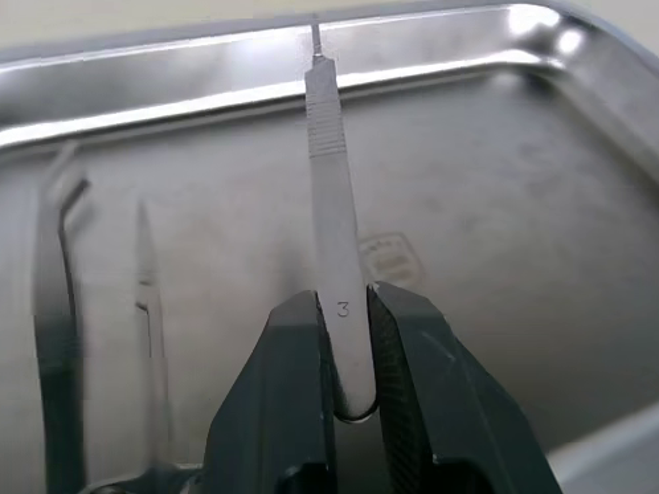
Input: What's the length of the vector from the flat scalpel handle seen at (328, 187) to the surface at (421, 436) (centimetres)? Roughly is fine.
Output: 6 cm
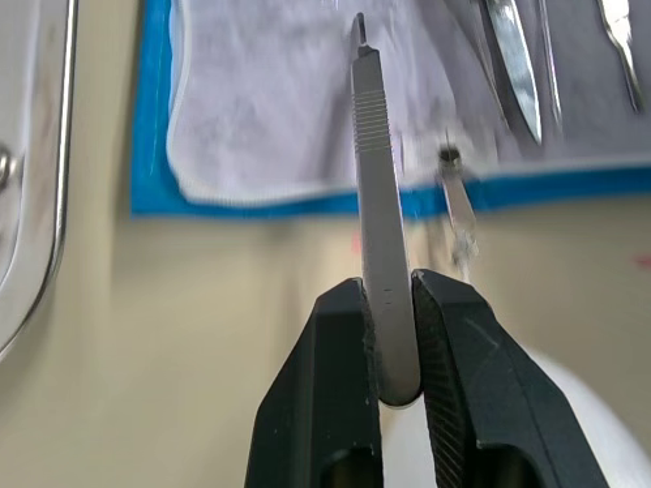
Input: What's the length of the vector from the slim flat handle seen at (373, 163) to the surface at (521, 35) (centimetres)? Roughly is fine.
Output: 9 cm
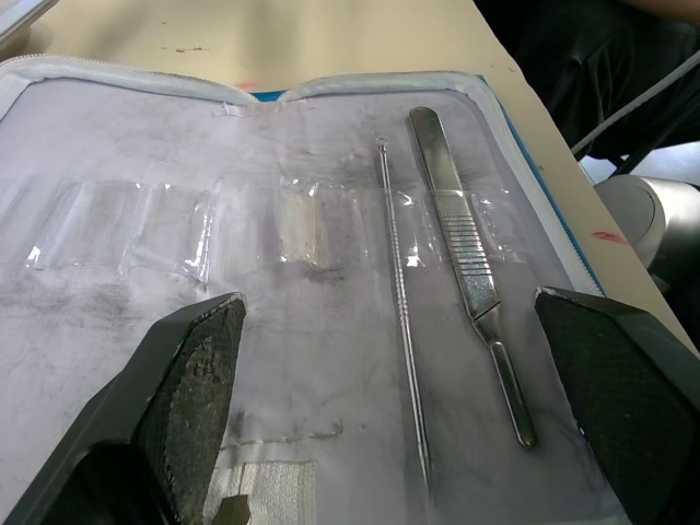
Input: What's the length of the vector from the surface at (510, 73) to the thin probe seen at (404, 317) (centimetres)? Roughly is fine.
Output: 14 cm
